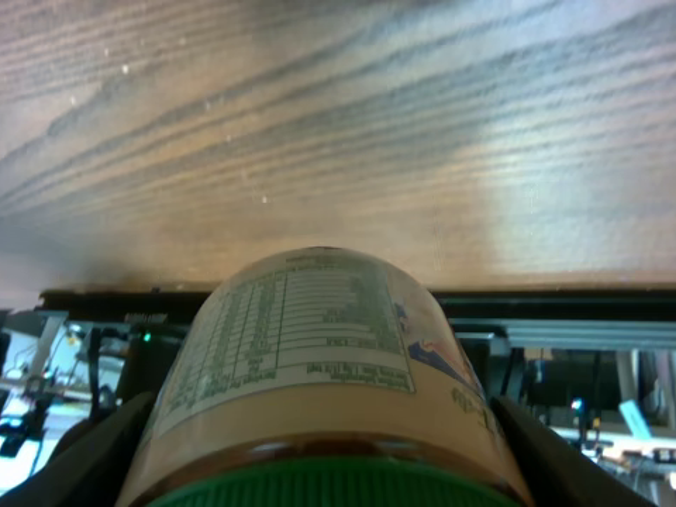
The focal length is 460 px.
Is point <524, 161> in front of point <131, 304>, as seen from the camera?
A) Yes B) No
A)
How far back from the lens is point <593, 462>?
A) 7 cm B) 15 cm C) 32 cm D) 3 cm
A)
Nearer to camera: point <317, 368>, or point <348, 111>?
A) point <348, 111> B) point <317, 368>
B)
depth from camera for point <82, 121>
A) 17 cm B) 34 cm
A)
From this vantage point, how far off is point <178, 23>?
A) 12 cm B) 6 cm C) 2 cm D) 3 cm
A)
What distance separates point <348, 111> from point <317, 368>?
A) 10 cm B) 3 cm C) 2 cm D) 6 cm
A)
